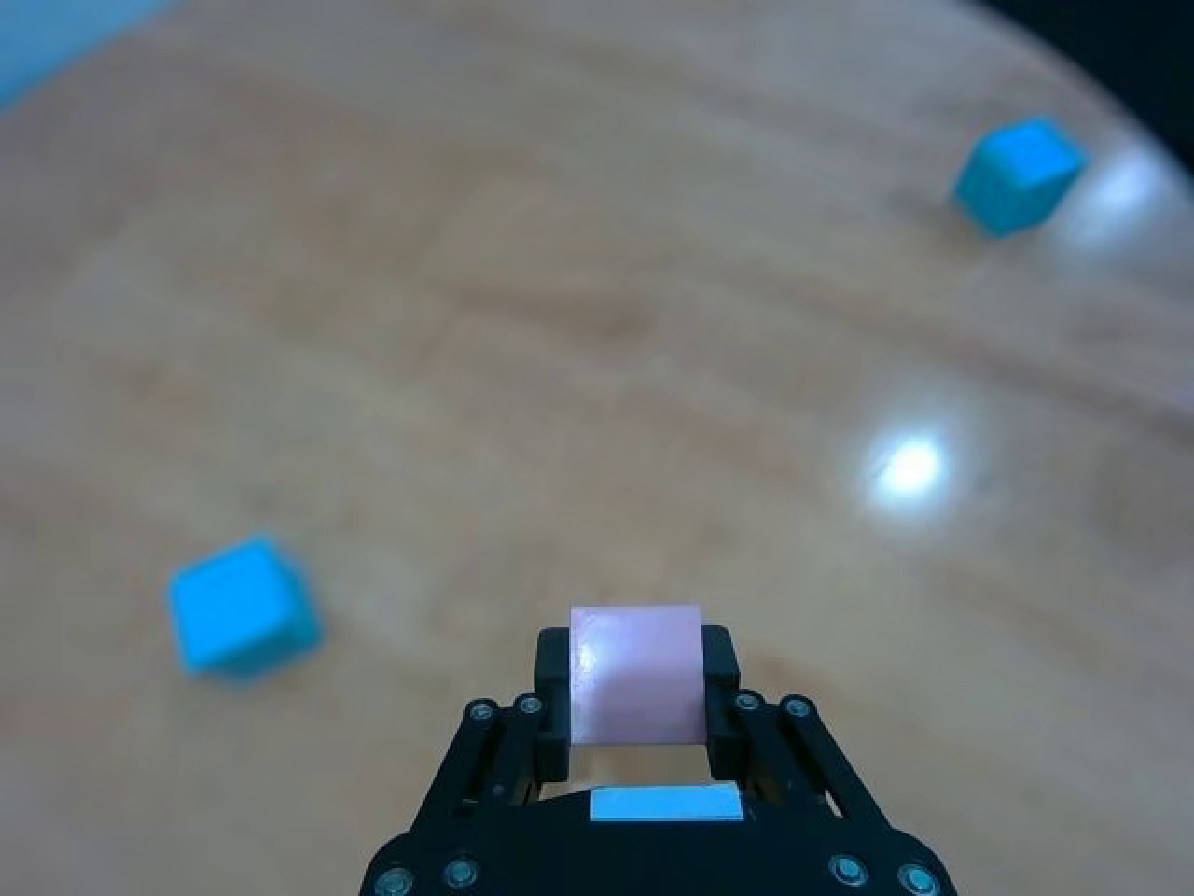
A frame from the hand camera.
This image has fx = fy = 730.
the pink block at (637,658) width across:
3 cm
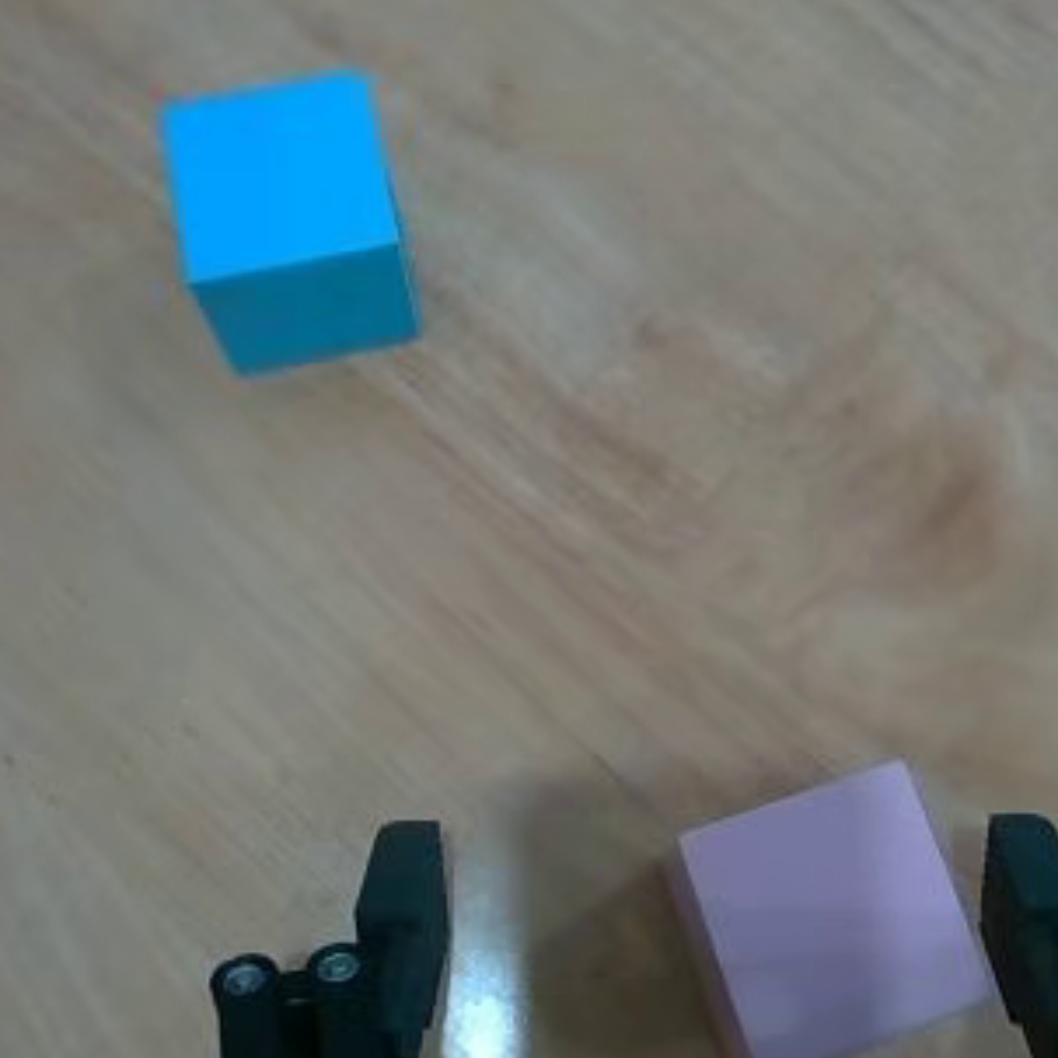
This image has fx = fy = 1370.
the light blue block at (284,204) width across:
3 cm
